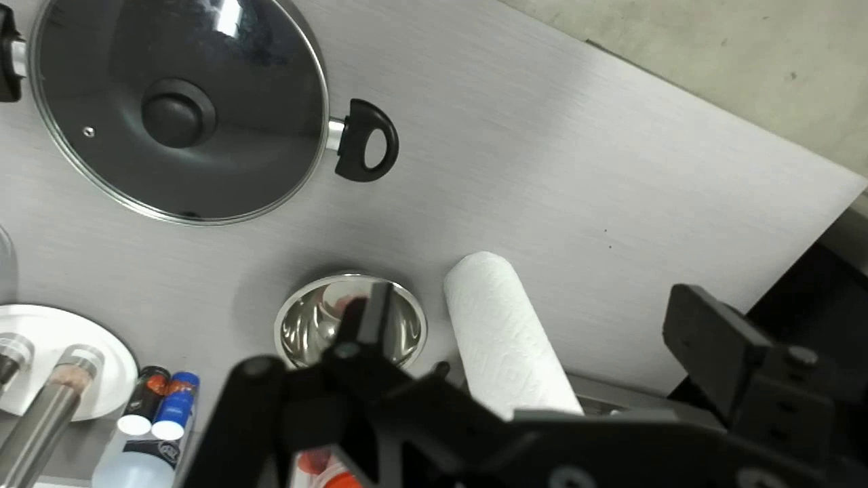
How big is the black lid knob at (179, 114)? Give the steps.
Actual size ≈ 6.0 cm
Edges: (179, 79), (179, 148)
Size in pixels = 148 − 79 = 69 px
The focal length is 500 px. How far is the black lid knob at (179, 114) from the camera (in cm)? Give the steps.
Depth = focal length × actual size ÷ size in pixels = 500 × 6.0 ÷ 69 = 43.5 cm
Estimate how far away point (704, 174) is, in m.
0.571
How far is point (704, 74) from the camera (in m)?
1.142
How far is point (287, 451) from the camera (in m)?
0.108
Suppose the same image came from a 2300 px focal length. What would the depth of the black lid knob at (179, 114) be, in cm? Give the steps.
Depth = focal length × actual size ÷ size in pixels = 2300 × 6.0 ÷ 69 = 200.0 cm
